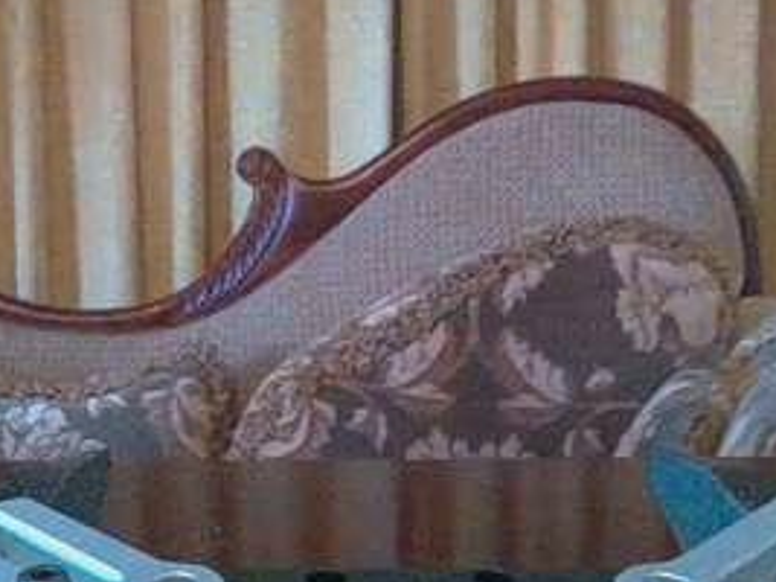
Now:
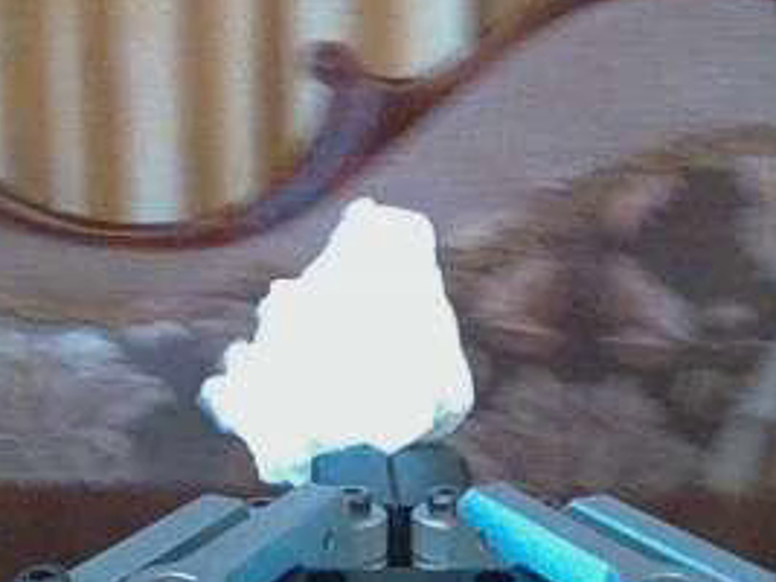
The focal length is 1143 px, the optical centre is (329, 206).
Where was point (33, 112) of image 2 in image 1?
out of view
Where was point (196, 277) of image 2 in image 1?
[141, 356]
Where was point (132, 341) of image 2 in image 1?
[82, 412]
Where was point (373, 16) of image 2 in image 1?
[302, 126]
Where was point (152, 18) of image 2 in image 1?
[104, 128]
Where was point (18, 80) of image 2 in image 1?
out of view
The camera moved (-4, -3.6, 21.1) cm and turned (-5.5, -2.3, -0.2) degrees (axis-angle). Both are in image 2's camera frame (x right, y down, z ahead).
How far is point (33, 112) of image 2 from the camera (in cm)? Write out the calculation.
Match in image 1: out of view, so can't triangulate
Depth by eye: about 222.8 cm
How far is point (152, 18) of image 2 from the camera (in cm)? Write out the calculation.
Match in image 1: (104, 128)
Lens distortion: small
Without the rotation = (104, 128) rotated by (5.5, 2.3, 0.2) degrees = (150, 17)
Parallax in x = 150 - 152 = -2 px, too small to triangulate
Depth by eye: about 218.5 cm
